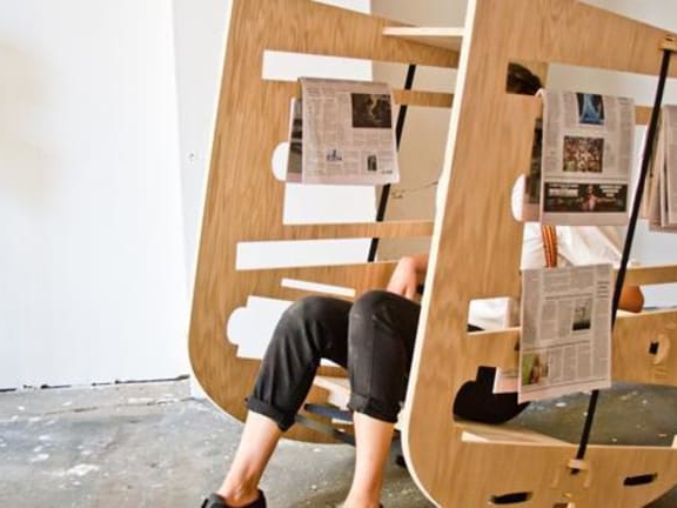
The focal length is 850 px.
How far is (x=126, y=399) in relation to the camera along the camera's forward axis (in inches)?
102

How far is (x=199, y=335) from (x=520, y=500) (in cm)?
72

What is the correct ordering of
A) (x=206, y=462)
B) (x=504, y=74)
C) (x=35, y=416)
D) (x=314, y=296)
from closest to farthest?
(x=504, y=74), (x=314, y=296), (x=206, y=462), (x=35, y=416)

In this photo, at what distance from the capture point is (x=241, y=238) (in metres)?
1.78

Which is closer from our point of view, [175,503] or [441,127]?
[175,503]

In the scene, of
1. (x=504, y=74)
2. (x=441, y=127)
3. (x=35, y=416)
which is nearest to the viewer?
(x=504, y=74)

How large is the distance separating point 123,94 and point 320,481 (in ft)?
4.46

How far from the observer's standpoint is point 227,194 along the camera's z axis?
5.76ft

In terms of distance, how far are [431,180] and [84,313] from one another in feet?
4.04

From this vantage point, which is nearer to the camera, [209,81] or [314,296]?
[314,296]

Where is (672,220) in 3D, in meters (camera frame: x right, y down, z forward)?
(0.59, -0.06, 1.48)

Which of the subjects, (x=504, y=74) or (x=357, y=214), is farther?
(x=357, y=214)

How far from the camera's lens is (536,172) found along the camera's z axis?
135 centimetres

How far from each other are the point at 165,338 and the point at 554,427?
4.08 ft

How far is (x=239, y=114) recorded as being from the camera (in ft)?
5.67

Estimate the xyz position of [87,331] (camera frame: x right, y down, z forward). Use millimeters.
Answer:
(-787, 242, 2708)

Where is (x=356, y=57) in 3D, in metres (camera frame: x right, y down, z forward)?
(0.04, -0.42, 1.80)

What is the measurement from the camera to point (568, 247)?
157cm

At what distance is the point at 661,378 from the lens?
1608 mm

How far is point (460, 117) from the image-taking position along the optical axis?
126 cm

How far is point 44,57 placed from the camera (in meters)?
2.57

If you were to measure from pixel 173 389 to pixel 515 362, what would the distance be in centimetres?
153

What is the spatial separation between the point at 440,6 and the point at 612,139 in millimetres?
1695
